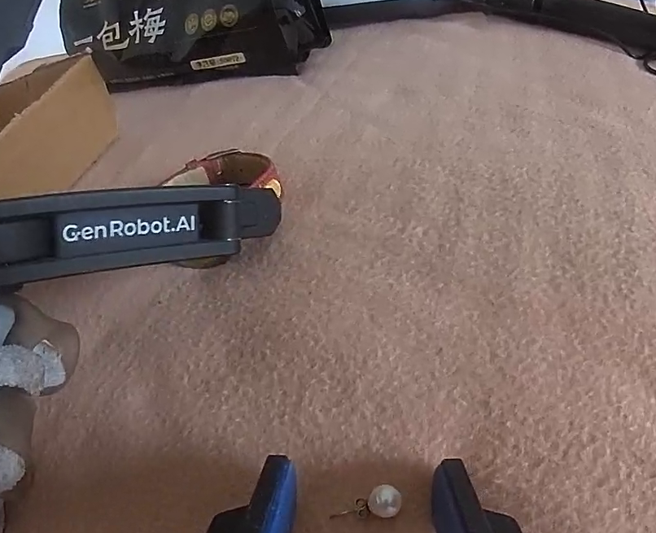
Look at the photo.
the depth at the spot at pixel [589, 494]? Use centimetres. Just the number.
10.4
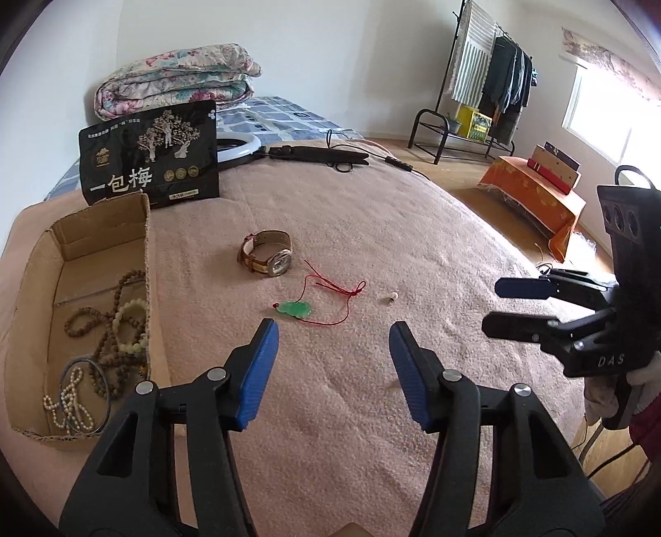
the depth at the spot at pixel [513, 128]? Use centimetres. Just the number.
175.7
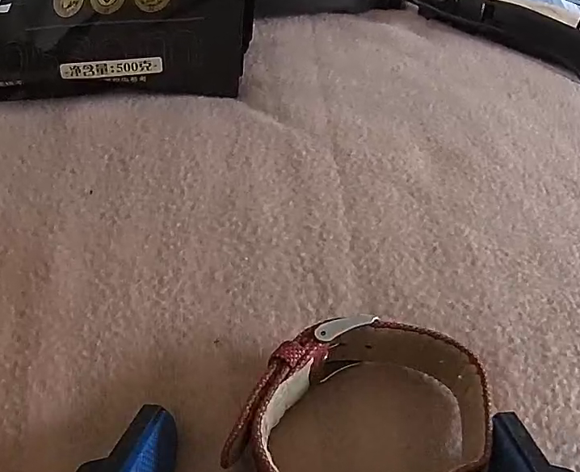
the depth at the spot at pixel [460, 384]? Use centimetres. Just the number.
11.8
